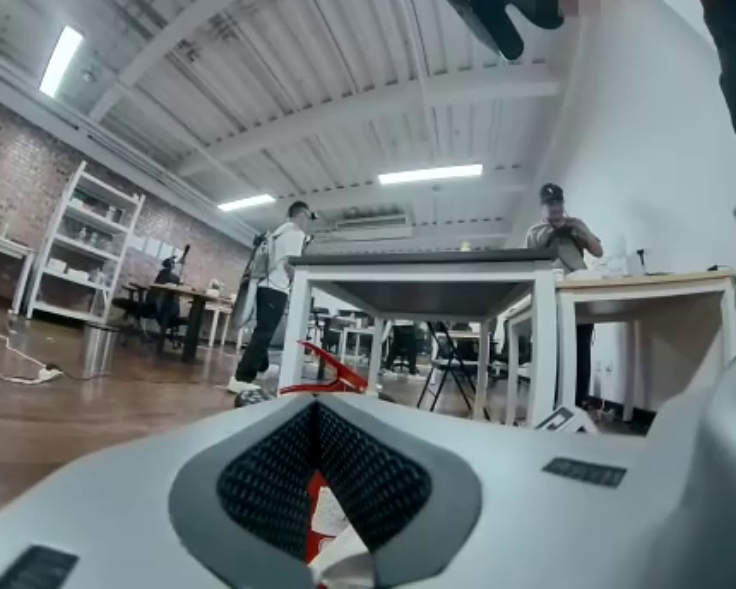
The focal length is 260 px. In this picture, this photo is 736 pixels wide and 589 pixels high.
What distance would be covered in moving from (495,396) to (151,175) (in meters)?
5.590

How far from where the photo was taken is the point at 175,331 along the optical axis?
9.911 feet

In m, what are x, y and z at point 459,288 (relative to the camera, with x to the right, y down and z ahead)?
(0.319, -0.017, 0.903)

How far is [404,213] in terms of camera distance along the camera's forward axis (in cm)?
473.0

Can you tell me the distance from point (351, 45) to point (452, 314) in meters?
2.375

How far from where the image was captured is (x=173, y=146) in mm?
2760

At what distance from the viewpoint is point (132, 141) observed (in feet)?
8.088

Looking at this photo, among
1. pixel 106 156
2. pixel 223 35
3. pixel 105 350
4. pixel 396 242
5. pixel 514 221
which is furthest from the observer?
pixel 396 242

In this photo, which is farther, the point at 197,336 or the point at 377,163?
the point at 377,163

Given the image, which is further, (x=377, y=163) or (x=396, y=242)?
(x=396, y=242)

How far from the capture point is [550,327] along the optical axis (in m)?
0.585

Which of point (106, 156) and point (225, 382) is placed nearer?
point (225, 382)

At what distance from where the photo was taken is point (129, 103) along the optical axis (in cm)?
184.0

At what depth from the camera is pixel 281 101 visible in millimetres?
2276

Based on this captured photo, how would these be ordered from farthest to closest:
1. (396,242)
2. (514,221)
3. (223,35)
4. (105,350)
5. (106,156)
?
(396,242), (514,221), (106,156), (223,35), (105,350)

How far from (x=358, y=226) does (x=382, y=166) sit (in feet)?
4.950

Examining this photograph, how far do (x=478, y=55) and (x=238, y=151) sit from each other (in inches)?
113.24

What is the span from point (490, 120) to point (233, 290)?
5.272 meters

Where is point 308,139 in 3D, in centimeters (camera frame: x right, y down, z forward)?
(-71.6, -202.1, 293.4)

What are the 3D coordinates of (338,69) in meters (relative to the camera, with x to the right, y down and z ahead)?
(-0.199, -2.149, 1.932)

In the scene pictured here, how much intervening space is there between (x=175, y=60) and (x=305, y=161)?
2.162m

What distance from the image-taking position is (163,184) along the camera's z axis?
10.278 ft

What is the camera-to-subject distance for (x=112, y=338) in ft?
3.800
